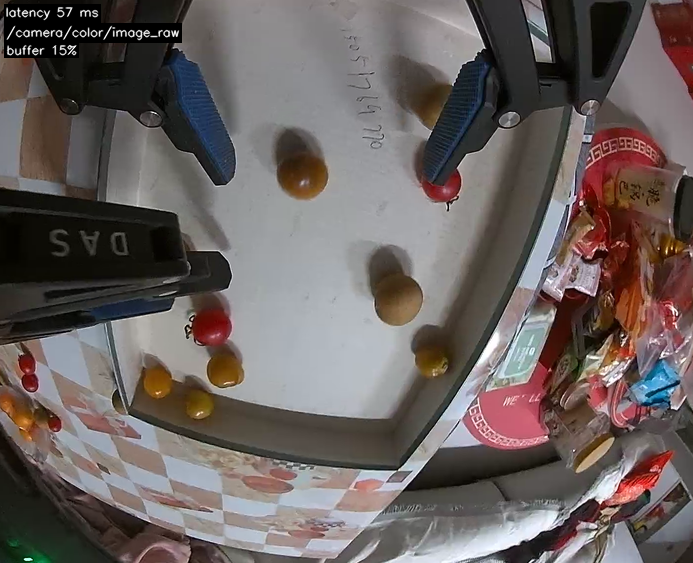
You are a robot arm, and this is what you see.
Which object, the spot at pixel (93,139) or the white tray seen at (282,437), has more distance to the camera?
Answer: The white tray seen at (282,437)
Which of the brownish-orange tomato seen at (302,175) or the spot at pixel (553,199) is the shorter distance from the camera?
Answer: The brownish-orange tomato seen at (302,175)
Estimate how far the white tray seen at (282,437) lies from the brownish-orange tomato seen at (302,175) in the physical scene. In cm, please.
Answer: 18.2 cm
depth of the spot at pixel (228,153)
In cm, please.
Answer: 10.4 cm
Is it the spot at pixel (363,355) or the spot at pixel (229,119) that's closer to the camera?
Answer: The spot at pixel (229,119)
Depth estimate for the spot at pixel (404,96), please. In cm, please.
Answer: 12.7 cm
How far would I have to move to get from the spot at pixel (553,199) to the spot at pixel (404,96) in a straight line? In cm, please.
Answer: 11.8 cm
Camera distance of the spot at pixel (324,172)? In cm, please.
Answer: 12.7 cm
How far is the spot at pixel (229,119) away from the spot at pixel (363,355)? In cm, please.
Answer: 15.6 cm
